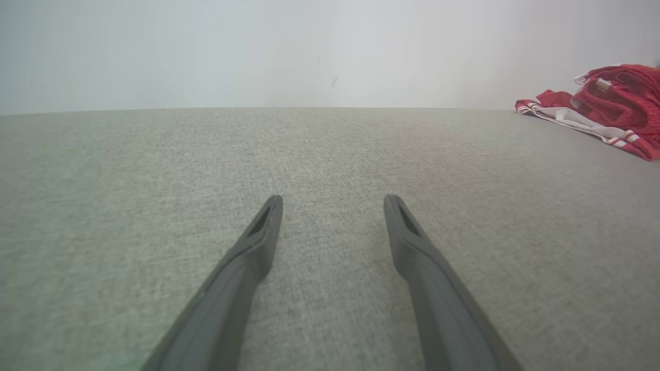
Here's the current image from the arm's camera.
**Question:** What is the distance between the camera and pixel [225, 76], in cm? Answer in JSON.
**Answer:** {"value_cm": 37}

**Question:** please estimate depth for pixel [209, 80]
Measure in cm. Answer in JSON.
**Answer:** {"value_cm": 36}

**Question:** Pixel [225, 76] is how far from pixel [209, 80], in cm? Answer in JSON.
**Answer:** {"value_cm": 2}

